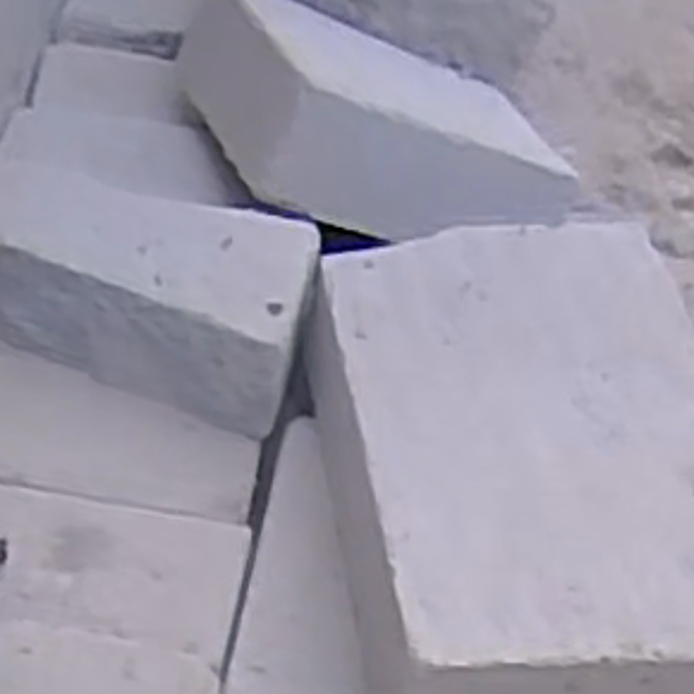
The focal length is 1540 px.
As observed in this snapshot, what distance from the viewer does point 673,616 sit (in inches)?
27.77

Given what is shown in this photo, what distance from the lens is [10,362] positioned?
2.960 ft

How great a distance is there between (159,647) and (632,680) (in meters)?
0.219

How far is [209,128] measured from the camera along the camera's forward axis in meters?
0.995

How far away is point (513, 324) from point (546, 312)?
0.024m

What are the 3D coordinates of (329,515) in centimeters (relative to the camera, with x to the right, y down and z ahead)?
(-1.0, 9.2, 83.2)

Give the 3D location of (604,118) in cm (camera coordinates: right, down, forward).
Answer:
(21.0, -18.6, 130.3)

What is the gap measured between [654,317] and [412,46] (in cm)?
30.5

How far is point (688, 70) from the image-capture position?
54.55 inches

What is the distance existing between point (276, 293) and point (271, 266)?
0.023 meters

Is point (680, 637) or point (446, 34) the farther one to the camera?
point (446, 34)

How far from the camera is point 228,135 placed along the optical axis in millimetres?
960

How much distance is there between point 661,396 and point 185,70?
0.405 meters

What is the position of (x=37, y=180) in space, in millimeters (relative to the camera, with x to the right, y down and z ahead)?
(-182, -97, 900)

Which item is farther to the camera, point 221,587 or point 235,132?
point 235,132

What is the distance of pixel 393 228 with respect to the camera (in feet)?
3.064

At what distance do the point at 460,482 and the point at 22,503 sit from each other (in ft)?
0.766

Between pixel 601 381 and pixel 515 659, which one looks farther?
pixel 601 381

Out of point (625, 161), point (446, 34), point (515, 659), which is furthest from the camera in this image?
point (625, 161)

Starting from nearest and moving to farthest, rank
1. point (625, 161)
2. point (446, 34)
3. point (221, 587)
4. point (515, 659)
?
point (515, 659) < point (221, 587) < point (446, 34) < point (625, 161)

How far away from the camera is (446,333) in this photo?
0.837 m

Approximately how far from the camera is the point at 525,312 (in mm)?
860

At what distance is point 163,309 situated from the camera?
0.840 metres
